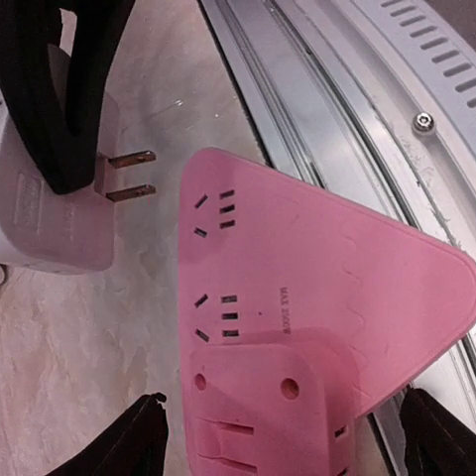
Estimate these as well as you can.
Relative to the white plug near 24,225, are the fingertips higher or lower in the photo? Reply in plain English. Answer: The fingertips are lower in the photo.
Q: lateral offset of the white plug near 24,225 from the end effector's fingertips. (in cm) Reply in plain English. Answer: To line the gripper up with the white plug near 24,225, it needs to move 7 cm left.
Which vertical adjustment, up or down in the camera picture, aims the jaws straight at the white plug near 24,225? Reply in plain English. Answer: The gripper, to aim squarely at the white plug near 24,225, must move in the image up.
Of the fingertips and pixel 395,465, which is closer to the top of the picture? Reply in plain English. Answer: The fingertips are closer to the top edge than pixel 395,465.
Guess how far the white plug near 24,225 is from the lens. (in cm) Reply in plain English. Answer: The scene depth at the white plug near 24,225 is 7 cm.
